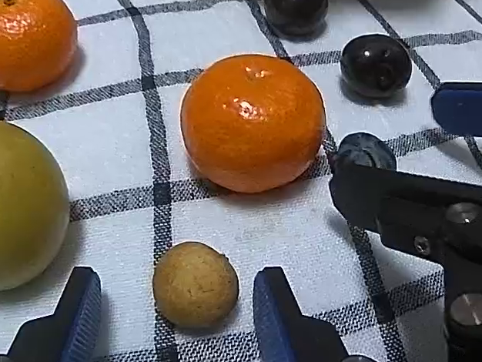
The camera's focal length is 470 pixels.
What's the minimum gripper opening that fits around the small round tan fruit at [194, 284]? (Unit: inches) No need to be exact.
1 in

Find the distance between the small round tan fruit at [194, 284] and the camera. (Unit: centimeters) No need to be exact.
11 cm

